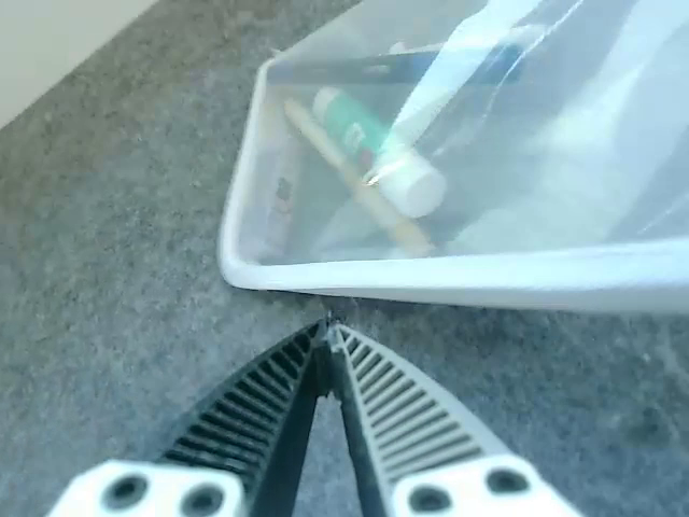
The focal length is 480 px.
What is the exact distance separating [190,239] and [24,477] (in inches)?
5.45

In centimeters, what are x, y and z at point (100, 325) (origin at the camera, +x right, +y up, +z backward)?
(-12.9, -3.4, -25.8)

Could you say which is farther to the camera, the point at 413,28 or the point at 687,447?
the point at 413,28

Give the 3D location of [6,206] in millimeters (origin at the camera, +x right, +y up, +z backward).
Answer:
(-227, 36, -326)

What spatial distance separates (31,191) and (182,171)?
0.390 feet

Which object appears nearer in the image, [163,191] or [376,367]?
[376,367]

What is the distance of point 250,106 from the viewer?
11.42 inches

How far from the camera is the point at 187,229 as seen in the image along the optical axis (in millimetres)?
267

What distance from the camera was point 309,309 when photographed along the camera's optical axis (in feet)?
0.728

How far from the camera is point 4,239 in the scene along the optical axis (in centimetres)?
31.2

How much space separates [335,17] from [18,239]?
0.795ft

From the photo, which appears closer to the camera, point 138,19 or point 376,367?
point 376,367

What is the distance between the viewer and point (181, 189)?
0.922 ft

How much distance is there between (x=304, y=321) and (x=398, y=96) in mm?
134

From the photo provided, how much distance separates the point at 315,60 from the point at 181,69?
101 mm

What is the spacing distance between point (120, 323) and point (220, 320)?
0.060 metres

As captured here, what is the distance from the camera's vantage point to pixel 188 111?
0.308m

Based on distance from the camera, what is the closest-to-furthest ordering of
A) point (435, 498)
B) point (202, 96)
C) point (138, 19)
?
1. point (435, 498)
2. point (202, 96)
3. point (138, 19)

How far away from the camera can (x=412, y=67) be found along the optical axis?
10.63 inches

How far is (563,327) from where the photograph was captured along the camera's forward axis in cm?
18.4

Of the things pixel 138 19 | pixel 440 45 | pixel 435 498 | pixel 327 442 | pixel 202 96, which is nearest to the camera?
pixel 435 498

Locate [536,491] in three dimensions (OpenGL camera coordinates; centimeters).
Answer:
(2.9, -3.5, -7.3)

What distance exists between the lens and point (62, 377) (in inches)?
9.87
